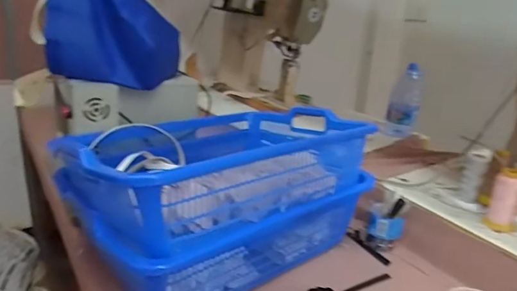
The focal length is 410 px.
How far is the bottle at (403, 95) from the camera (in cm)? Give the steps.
Edges: (412, 63), (397, 137)
Physical span ≈ 25.3 cm
Apparent span = √((412 - 397)² + (137 - 63)²) = 76 px
Distance = focal length × physical span / apparent span = 410 × 25.3 / 76 = 136.5 cm
